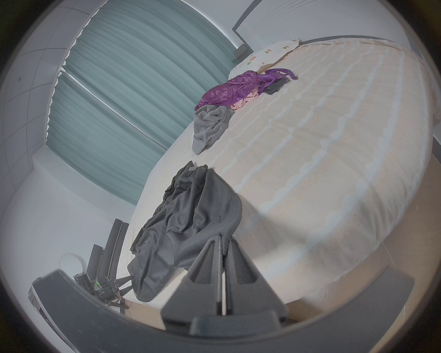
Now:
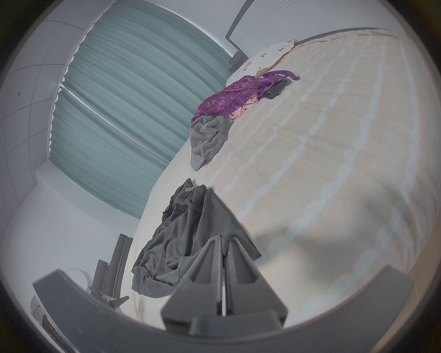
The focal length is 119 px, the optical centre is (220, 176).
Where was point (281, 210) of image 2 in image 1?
[269, 182]
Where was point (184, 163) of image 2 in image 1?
[184, 148]
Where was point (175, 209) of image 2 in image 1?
[178, 187]
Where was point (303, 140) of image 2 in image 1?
[292, 130]
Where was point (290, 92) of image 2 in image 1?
[287, 90]
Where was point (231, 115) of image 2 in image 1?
[232, 106]
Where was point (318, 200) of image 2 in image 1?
[298, 174]
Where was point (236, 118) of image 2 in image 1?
[237, 109]
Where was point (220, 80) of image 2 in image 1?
[223, 71]
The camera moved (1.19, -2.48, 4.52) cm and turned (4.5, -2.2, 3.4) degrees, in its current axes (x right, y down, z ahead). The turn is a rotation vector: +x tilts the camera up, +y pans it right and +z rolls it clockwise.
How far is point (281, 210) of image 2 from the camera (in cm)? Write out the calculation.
Same point in image 1: (269, 182)
Lens distortion: too large to triangulate
Estimated depth ≈ 14.0 cm
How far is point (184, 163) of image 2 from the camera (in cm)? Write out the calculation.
Same point in image 1: (184, 148)
Lens distortion: small
With the camera's turn undone = (184, 148) rotated by (-4.5, 2.2, -3.4) degrees = (188, 160)
Parallax in x = 188 − 184 = 4 px, too small to triangulate
Estimated depth ≈ 70.9 cm
